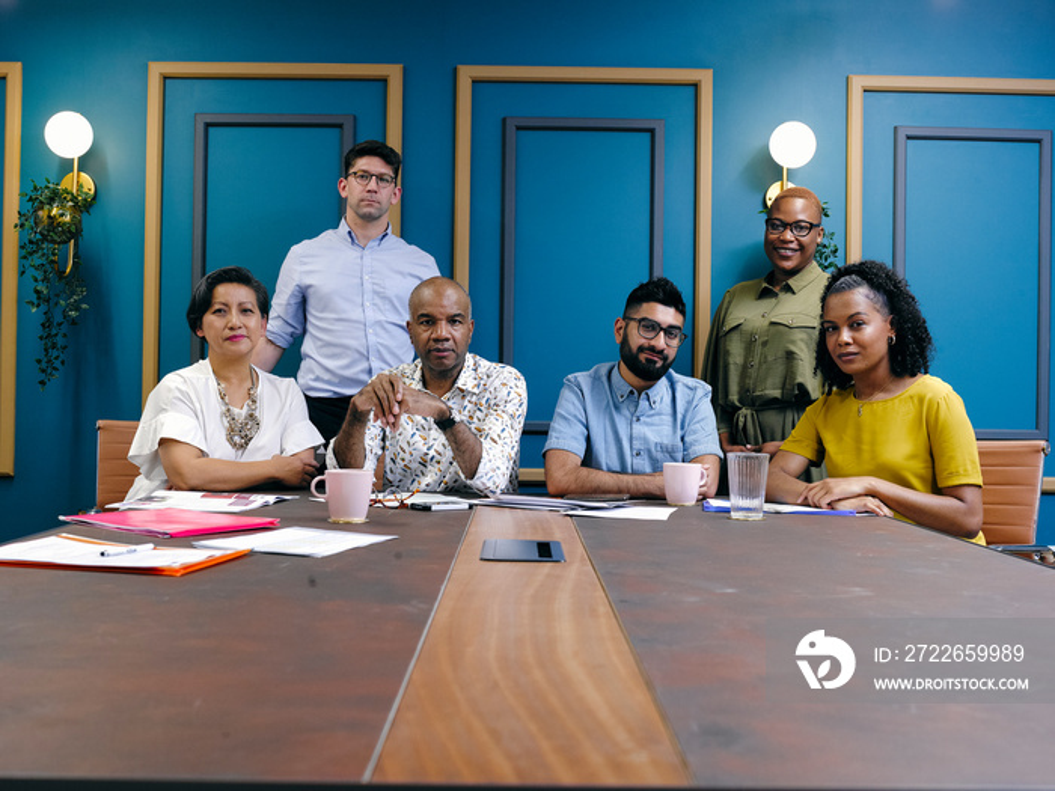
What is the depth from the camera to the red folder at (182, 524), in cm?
129.9
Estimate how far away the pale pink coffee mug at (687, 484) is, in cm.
176.8
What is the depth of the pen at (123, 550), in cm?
99.9
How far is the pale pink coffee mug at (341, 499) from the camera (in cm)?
137.3
